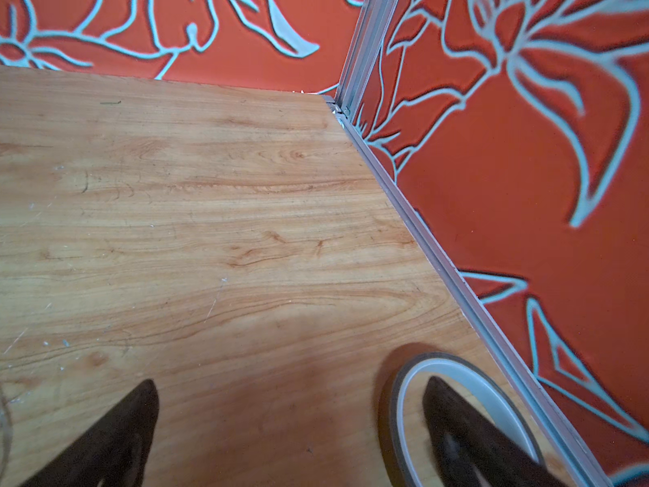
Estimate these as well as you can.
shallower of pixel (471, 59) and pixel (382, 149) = pixel (471, 59)
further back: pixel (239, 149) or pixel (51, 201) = pixel (239, 149)
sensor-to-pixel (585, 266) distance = 0.24 m
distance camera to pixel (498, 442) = 0.07 m
